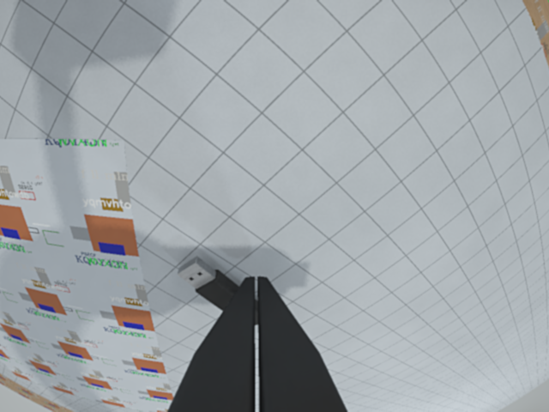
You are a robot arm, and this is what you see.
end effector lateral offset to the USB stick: Left 2 centimetres.
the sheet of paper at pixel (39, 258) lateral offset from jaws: Left 11 centimetres.
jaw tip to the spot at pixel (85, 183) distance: 8 centimetres.
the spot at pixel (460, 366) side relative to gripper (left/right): Right.
